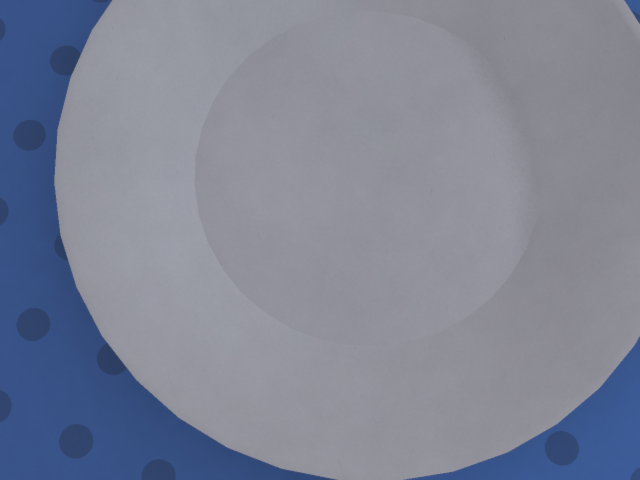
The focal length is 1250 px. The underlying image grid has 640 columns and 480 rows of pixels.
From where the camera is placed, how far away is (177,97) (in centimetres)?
43.4

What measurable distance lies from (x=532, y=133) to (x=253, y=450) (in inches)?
5.78

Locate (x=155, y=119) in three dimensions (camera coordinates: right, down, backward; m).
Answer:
(-0.057, -0.042, -0.430)

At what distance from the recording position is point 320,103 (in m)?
0.438

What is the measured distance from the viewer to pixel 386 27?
444 millimetres

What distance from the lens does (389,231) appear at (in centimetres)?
42.8

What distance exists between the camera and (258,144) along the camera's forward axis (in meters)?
0.435

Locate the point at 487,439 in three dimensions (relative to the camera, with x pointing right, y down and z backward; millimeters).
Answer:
(53, 64, -398)

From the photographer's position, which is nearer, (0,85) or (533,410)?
(533,410)

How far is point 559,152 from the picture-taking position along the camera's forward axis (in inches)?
17.00

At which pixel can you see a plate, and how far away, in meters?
[359,219], 0.429 meters

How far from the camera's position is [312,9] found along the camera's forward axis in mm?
444

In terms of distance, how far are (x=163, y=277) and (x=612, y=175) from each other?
0.511 feet

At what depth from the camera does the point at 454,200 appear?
0.431 metres

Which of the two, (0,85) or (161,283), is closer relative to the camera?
(161,283)

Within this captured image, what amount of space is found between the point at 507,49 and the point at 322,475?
6.40 inches

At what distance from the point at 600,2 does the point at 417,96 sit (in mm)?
71
